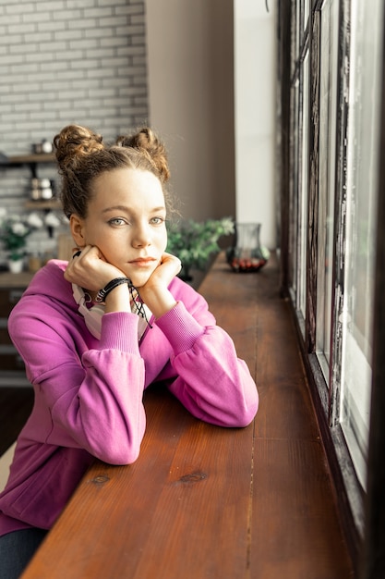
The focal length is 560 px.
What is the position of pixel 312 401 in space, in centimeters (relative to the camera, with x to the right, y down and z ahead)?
(26, 24, 120)

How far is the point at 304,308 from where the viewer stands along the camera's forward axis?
1.82m

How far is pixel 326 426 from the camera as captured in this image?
0.98 meters

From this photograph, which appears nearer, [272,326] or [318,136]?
[318,136]

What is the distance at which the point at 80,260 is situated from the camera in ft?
3.77

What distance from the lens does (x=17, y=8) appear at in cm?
453

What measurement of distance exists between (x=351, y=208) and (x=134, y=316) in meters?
0.45

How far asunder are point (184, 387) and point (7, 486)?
42 centimetres

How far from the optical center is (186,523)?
0.77 m

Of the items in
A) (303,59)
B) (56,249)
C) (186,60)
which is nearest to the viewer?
(303,59)

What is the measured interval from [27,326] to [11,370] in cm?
348

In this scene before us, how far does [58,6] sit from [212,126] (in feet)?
5.59

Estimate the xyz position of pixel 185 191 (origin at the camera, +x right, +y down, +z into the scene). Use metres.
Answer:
(-0.05, -0.72, 4.10)

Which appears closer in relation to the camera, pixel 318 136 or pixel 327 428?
pixel 327 428

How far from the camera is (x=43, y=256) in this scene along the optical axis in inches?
193

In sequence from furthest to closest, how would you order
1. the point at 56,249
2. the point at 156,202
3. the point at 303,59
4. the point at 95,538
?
the point at 56,249, the point at 303,59, the point at 156,202, the point at 95,538

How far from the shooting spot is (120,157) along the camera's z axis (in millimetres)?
1189

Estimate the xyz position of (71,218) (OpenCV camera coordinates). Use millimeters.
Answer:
(-270, -158, 1248)

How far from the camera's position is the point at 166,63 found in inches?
156

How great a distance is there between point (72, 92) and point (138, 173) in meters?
3.85

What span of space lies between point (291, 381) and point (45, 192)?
3.78 m

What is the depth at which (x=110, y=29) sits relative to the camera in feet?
14.6
